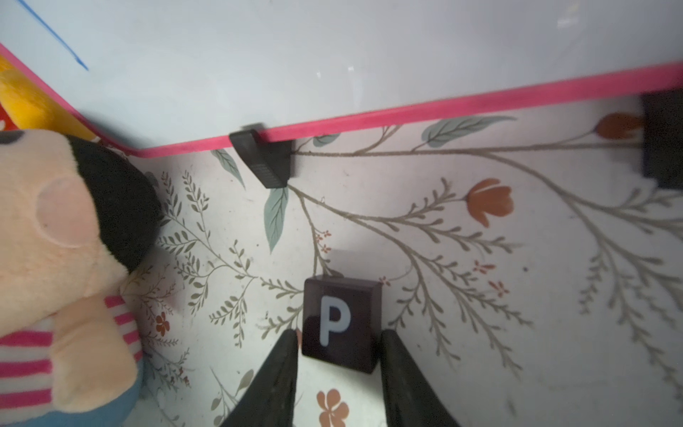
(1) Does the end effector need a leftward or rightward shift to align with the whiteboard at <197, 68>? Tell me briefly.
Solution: Confirmed: left.
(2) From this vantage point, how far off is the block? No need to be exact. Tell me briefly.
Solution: Its depth is about 9 cm.
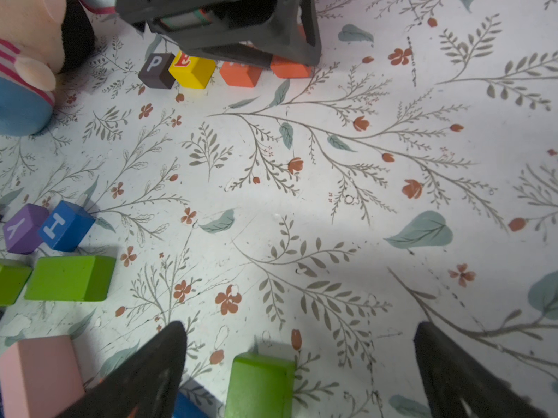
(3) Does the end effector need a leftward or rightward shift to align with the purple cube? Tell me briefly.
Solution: Confirmed: left.
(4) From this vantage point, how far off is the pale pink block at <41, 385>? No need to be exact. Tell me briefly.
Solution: Its depth is about 14 cm.
